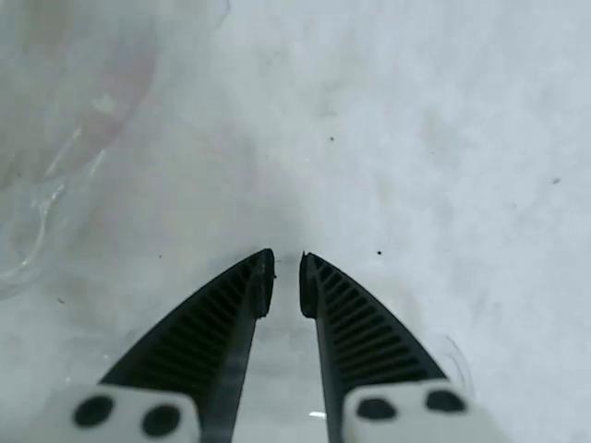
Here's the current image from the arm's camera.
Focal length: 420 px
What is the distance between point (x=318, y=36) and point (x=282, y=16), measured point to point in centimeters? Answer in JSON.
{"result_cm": 1.2}
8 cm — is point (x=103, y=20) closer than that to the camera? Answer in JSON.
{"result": false}
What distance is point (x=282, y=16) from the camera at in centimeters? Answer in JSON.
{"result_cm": 12.8}
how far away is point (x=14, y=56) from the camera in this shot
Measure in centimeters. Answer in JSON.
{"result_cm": 12.4}
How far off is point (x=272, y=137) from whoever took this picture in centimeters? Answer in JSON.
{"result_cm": 13.9}
